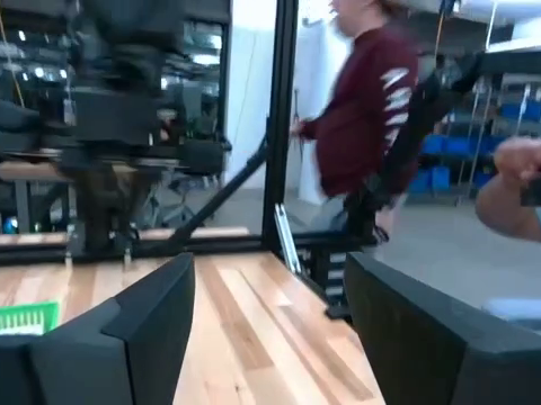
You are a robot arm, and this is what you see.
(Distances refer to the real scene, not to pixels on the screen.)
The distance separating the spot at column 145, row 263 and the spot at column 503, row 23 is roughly 5.5m.
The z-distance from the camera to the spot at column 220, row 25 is 3.9m.
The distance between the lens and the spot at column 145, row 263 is 0.7m.
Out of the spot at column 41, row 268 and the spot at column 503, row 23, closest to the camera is the spot at column 41, row 268.
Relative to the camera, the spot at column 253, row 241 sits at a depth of 0.8m.
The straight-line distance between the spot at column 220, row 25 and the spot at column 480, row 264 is 3.5m.
